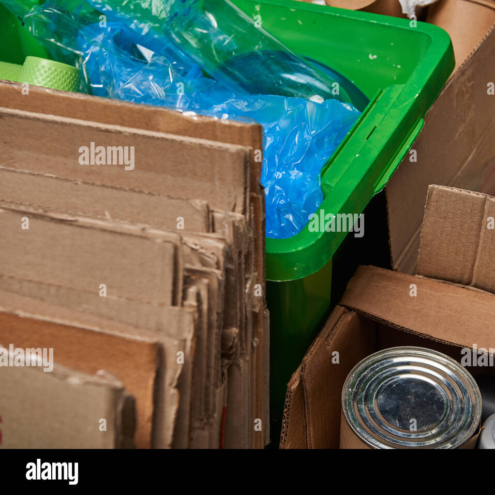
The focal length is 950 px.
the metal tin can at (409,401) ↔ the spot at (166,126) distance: 26.3 centimeters
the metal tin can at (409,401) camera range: 69.6 centimeters
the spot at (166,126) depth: 63.7 centimeters
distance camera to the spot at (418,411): 68.9 centimeters
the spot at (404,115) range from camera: 77.7 centimeters
